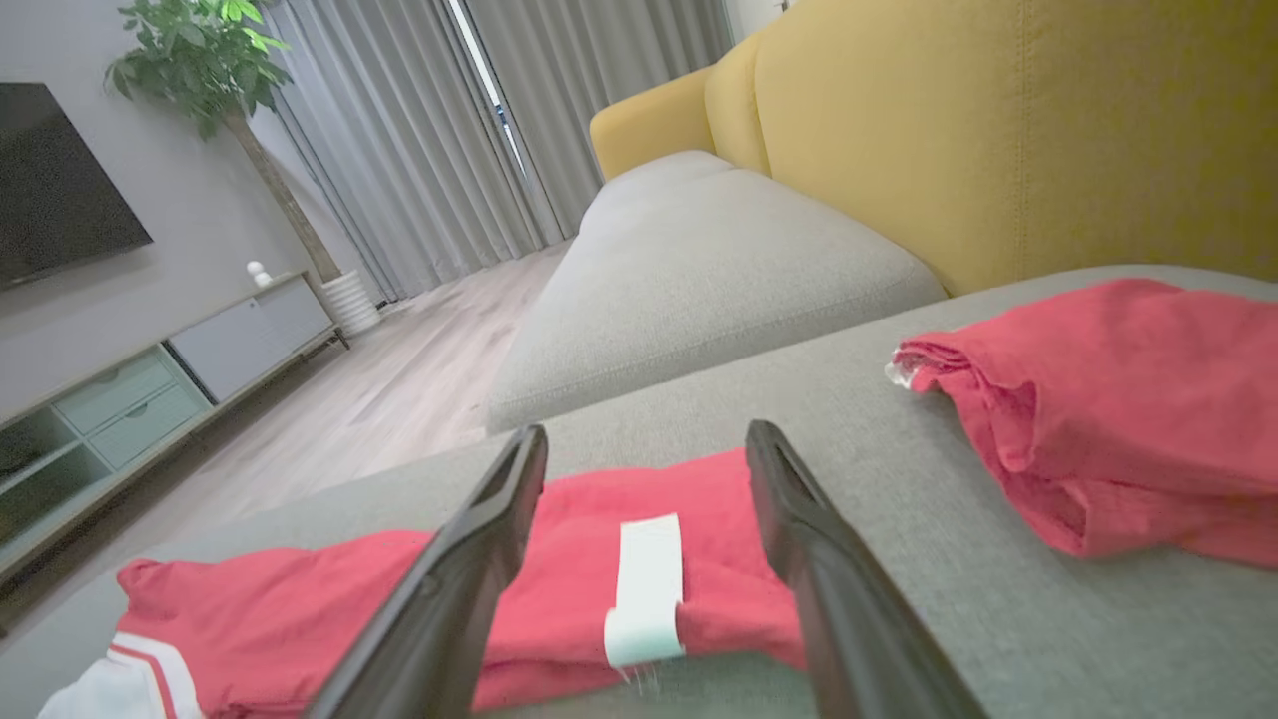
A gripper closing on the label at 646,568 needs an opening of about 2.5 cm.
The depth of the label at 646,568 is 18.5 cm.
